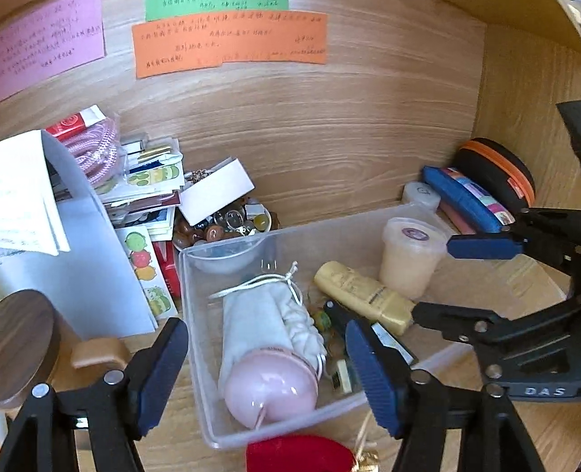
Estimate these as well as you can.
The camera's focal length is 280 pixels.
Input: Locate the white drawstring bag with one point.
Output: <273, 378>
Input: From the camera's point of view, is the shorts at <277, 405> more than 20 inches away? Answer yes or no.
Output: Not in view.
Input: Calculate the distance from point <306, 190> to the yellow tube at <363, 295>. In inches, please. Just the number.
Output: 7
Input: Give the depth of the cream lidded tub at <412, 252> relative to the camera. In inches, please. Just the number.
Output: 9
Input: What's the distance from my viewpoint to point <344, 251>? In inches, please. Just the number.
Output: 11
